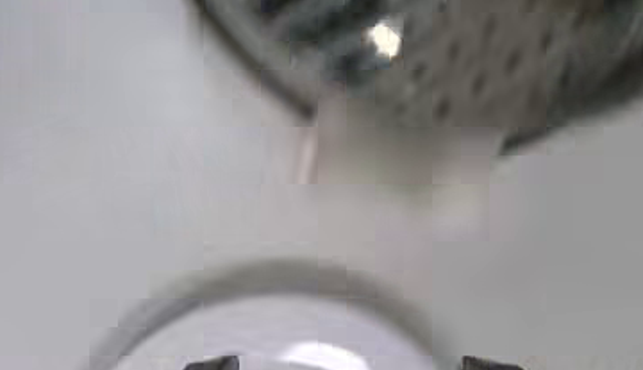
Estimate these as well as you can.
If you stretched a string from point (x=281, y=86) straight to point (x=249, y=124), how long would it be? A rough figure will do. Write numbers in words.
six inches

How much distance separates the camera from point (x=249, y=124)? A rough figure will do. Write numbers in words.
eighteen inches

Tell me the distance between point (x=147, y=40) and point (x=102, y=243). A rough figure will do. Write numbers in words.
six inches

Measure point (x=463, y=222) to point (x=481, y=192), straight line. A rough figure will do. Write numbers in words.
one inch

